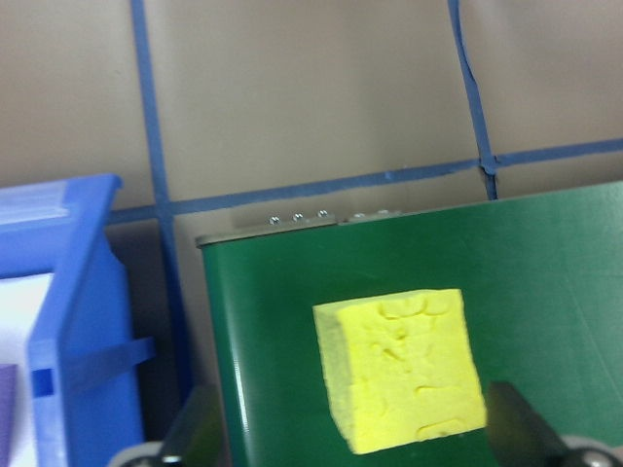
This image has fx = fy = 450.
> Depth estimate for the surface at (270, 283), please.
Around 0.249 meters
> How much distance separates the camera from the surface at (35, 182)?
Around 0.318 meters
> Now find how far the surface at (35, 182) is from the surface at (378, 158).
Around 0.247 meters
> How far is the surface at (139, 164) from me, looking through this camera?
Around 0.325 meters
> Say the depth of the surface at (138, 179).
Around 0.323 meters
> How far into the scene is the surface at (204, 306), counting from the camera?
Around 0.314 meters
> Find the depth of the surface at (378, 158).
Around 0.338 meters
